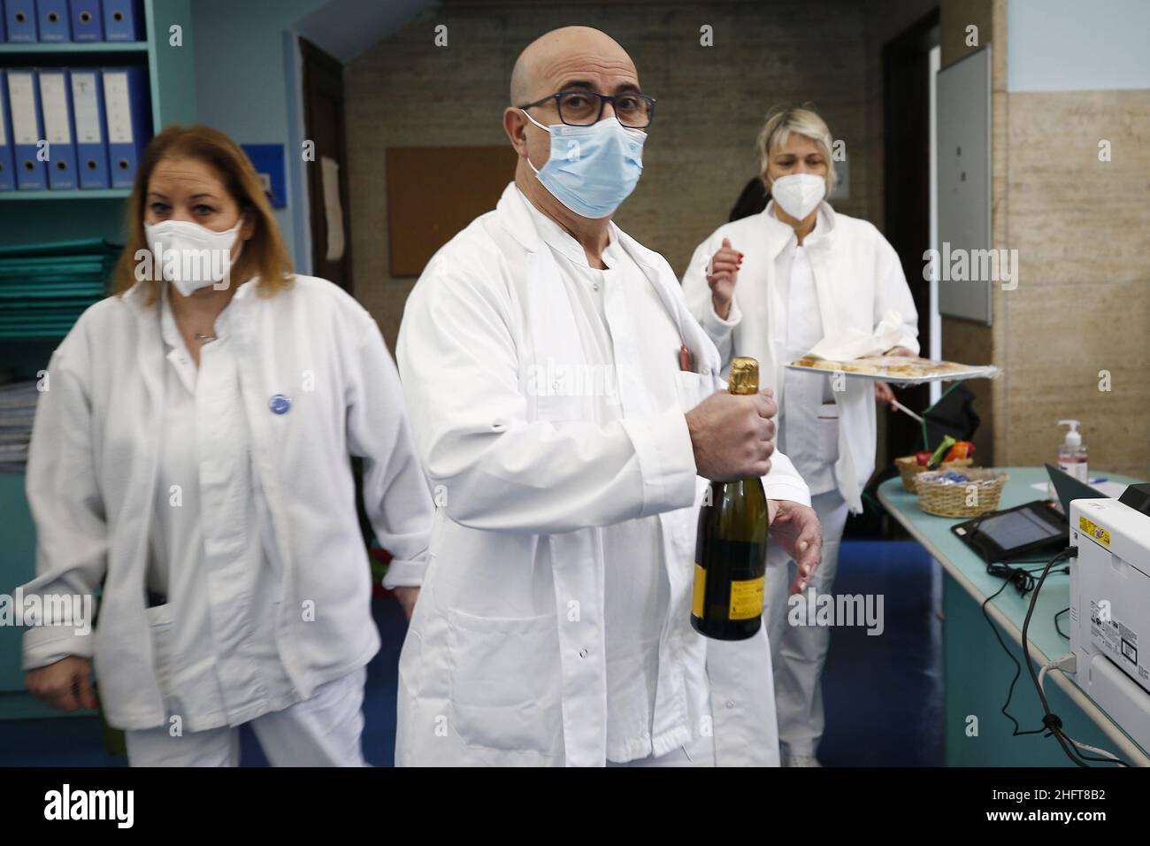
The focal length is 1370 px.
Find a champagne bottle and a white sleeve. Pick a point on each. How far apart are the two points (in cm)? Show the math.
Champagne bottle: pixel (732, 544), depth ≈ 183.2 cm
White sleeve: pixel (64, 508), depth ≈ 198.0 cm
Gap in the image plane ≈ 95.4 cm
Depth gap = 198.0 - 183.2 = 14.8 cm
Total distance = sqrt(gap in the image plane^2 + depth gap^2) = sqrt(95.4^2 + 14.8^2) = 96.5 cm
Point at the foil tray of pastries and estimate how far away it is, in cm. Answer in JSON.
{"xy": [897, 370], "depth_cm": 241.8}
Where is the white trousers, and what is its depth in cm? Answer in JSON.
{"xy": [801, 638], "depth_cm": 293.5}
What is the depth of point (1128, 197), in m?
3.558
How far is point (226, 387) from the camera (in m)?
2.011
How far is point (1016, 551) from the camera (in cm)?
226.6
